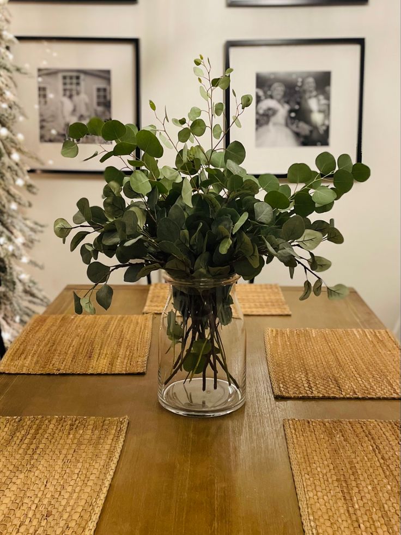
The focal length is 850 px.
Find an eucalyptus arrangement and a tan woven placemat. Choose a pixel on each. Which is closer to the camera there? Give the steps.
Eucalyptus arrangement: at (201, 222), depth ≈ 197.8 cm
Tan woven placemat: at (245, 295), depth ≈ 282.2 cm
Compare the depths: 197.8 < 282.2
Answer: eucalyptus arrangement
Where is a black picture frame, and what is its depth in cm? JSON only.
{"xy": [303, 42], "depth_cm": 352.2}
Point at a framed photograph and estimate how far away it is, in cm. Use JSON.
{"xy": [297, 100], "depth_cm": 358.1}
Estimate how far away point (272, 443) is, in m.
1.992
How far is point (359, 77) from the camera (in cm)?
354.5
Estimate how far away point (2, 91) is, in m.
3.433
